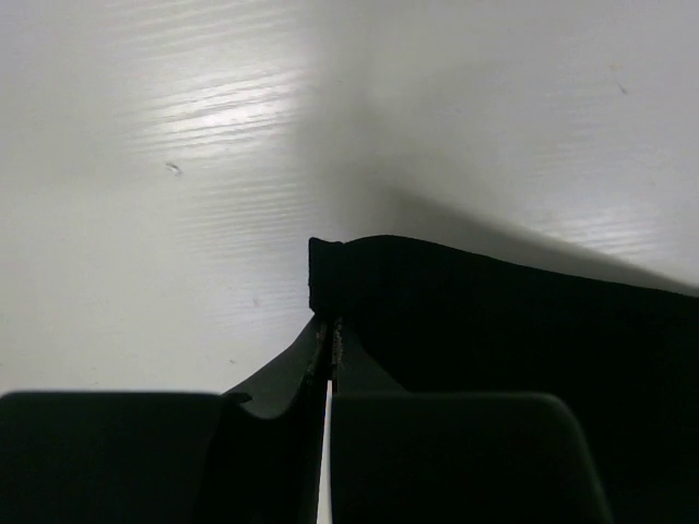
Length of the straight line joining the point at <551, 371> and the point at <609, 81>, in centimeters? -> 16.4 cm
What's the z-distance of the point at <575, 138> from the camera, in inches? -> 8.1 in
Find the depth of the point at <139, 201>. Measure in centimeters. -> 21.4 cm
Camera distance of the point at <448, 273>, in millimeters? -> 234 mm
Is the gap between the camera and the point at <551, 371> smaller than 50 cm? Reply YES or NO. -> YES
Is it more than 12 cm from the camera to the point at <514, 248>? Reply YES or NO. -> YES
